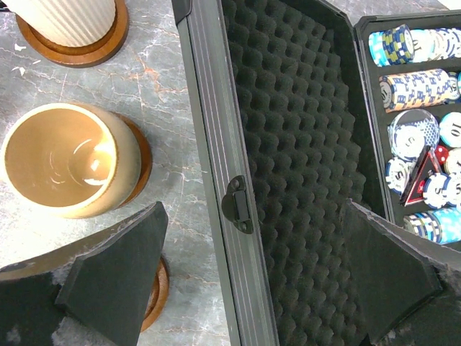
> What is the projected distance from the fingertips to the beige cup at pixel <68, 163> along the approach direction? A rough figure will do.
Approximately 12 cm.
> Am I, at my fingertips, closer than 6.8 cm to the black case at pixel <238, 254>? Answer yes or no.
yes
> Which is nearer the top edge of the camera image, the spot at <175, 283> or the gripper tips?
The gripper tips are nearer the top of the camera image than the spot at <175, 283>.
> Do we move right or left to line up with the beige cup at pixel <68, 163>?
Easy: left.
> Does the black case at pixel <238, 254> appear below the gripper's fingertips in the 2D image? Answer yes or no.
Yes.
